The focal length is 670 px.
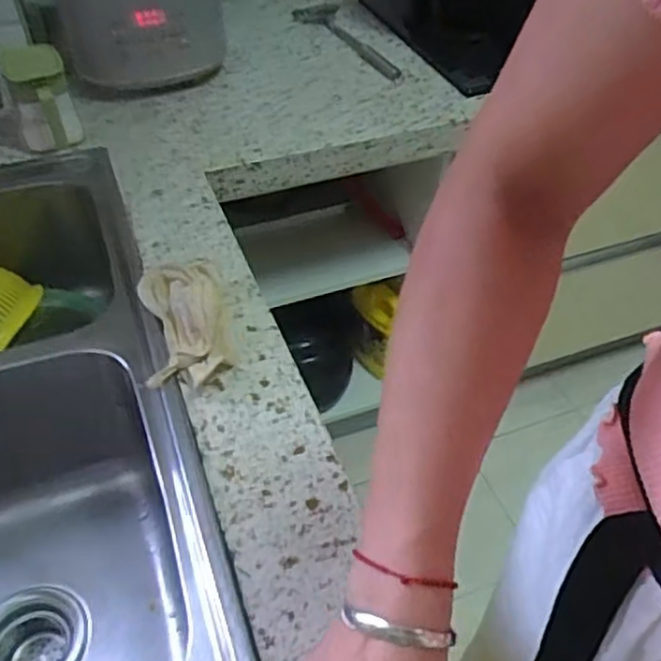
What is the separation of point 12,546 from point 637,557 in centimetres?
65.1

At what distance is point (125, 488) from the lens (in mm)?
763

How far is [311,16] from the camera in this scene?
4.154ft

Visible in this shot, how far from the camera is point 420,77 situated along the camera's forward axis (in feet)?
3.478

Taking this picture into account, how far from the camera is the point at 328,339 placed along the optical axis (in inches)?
53.70

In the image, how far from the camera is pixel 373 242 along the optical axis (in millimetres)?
1311

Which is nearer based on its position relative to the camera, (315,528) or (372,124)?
(315,528)

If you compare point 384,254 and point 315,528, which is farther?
point 384,254

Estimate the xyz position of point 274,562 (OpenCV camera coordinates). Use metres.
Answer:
(-0.041, 0.171, 0.495)

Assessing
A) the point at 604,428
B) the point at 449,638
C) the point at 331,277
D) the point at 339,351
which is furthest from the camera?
the point at 339,351

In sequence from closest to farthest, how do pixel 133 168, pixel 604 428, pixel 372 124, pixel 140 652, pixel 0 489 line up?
pixel 604 428 < pixel 140 652 < pixel 0 489 < pixel 133 168 < pixel 372 124

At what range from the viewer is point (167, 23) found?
2.980 feet

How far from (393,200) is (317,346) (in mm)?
323

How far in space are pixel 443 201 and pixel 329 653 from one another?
0.225 m

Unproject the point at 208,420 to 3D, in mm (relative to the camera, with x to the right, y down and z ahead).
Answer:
(-107, 79, 587)

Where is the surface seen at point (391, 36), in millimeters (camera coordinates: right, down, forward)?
(107, -514, 1174)

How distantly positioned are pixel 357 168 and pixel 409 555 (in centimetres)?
76.8

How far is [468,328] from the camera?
1.084 ft

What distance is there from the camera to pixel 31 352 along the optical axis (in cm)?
65.4

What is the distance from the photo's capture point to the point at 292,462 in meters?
0.555

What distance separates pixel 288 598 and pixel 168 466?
0.153 meters

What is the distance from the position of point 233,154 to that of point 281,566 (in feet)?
1.908

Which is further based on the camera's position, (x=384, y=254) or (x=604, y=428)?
(x=384, y=254)
